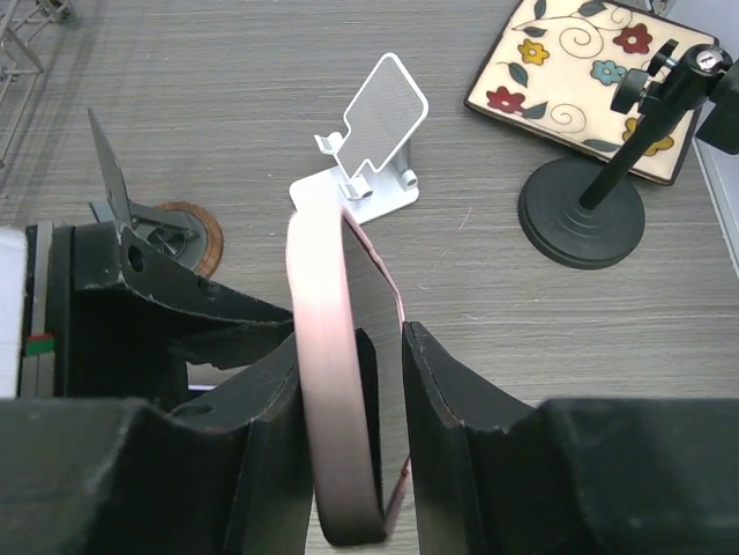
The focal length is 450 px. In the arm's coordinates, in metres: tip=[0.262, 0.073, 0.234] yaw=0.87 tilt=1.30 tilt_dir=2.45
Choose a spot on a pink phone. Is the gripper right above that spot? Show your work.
Pink phone: pixel (348, 306)
Going straight down, the gripper lands at: (362, 331)
Gap right in the picture ≈ 0.000 m
Gap up in the picture ≈ -0.013 m, ignoring height (the point only appears above the landing spot because of the viewpoint)
Picture right, in the arm's axes = (cos(yaw), sin(yaw)) = (cos(0.87), sin(0.87)) = (0.645, 0.764)
Picture up, in the arm's axes = (-sin(yaw), cos(yaw)) = (-0.764, 0.645)
Move = gap right × picture right + gap up × picture up = 0.000 × (0.645, 0.764) + (-0.013) × (-0.764, 0.645) = (0.010, -0.008) m
Goal = tip + move = (0.262, 0.073) + (0.010, -0.008) = (0.272, 0.065) m
Length of the move = √(0.010² + (-0.008)²) = 0.013 m
Lined up (within 0.02 m)? 0.013 < 0.02, so yes
